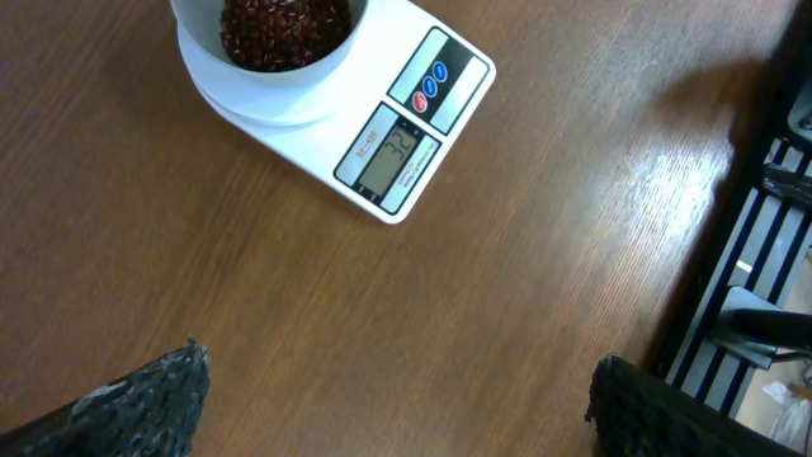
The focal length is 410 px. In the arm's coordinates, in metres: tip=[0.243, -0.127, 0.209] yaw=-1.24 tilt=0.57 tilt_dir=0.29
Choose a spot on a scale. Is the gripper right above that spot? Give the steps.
Scale: pixel (364, 126)
Where the gripper would land: (397, 307)
Gap right in the image ~ -0.026 m
Gap up in the image ~ 0.133 m
Image right, in the arm's axes = (cos(yaw), sin(yaw)) = (cos(-1.24), sin(-1.24)) = (0.325, -0.946)
Image up, in the arm's axes = (-sin(yaw), cos(yaw)) = (0.946, 0.325)
Move = gap right * image right + gap up * image up = -0.026 * (0.325, -0.946) + 0.133 * (0.946, 0.325) = (0.117, 0.068) m
Target = tip + move = (0.243, -0.127) + (0.117, 0.068) = (0.360, -0.059) m
Distance to move = sqrt(0.117**2 + 0.068**2) = 0.135 m
Lined up (within 0.02 m)? 0.135 >= 0.02, so no
